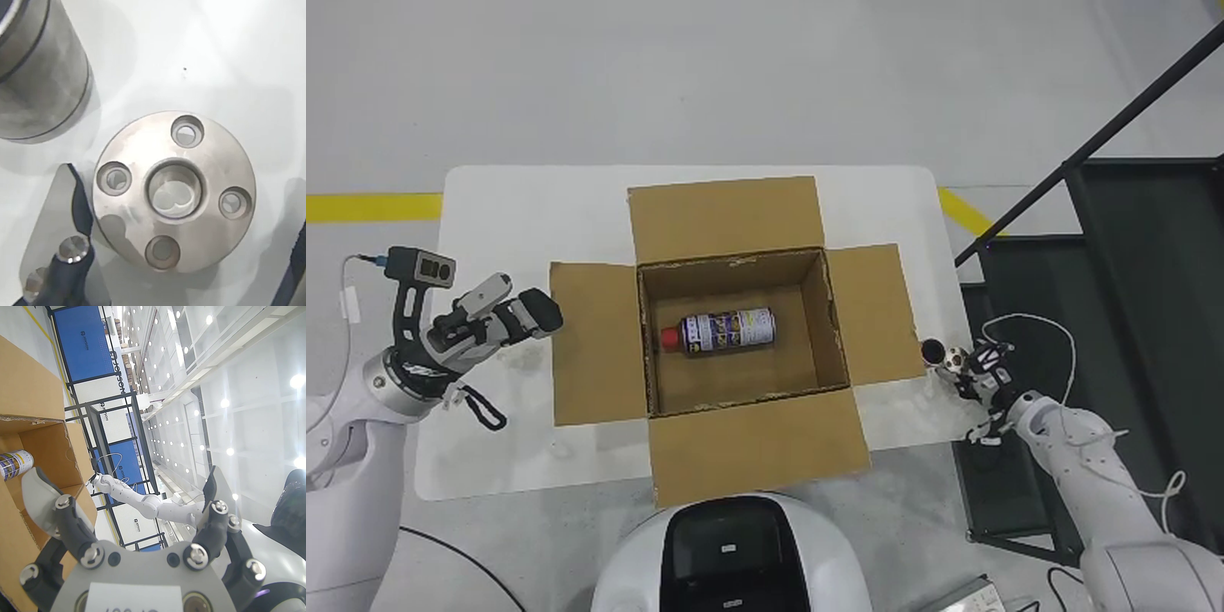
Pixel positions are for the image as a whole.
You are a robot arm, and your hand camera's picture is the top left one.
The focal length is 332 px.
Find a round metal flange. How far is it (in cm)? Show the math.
Location: (174, 193)
Opposite edges: (94, 173), (253, 210)
Span in pixels = sqrt((253 - 94)^2 + (210 - 173)^2) = 163 px
Actual span: about 5.4 cm
Depth = focal length * actual span / span in pixels = 332 * 5.4 / 163 = 11.0 cm
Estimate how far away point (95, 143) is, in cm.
13.7
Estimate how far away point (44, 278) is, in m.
0.09
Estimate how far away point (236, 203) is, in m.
0.11
